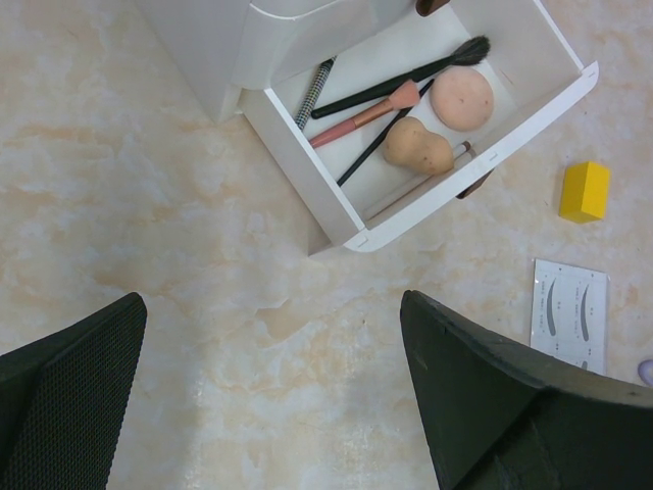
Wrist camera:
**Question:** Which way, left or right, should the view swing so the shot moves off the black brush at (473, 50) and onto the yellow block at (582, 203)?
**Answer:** Right

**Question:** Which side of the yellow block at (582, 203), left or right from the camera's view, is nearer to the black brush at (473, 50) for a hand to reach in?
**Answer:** Left

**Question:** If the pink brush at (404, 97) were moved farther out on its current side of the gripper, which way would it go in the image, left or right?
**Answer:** Right

